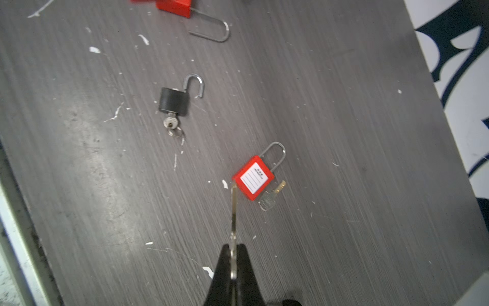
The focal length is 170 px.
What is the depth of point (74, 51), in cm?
21.1
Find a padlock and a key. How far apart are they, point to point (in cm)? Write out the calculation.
Padlock: pixel (252, 179), depth ≈ 22.9 cm
Key: pixel (267, 200), depth ≈ 25.1 cm
Gap across the image ≈ 4.0 cm
Depth gap = 25.1 - 22.9 = 2.2 cm
Total distance = √(gap across the image² + depth gap²) = √(4.0² + 2.2²) = 4.6 cm
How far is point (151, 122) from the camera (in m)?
0.225
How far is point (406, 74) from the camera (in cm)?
35.2
